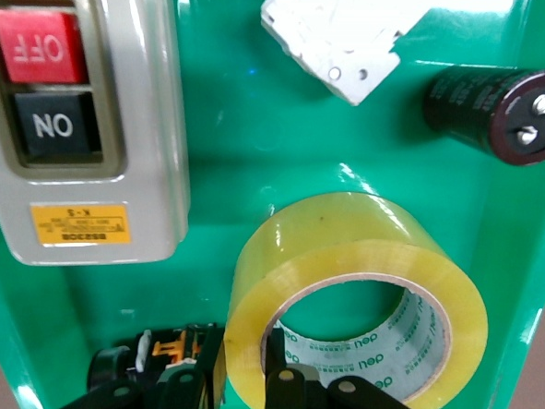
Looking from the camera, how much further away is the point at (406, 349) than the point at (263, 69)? 0.029 m.
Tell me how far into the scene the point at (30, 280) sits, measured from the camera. 0.161 m.
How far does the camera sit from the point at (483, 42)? 0.149 m.
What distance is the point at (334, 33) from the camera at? 0.114 m.
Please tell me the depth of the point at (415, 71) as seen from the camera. 0.152 m.
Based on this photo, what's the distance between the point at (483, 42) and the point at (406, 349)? 0.144 m.
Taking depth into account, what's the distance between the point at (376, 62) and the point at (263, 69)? 0.049 m.
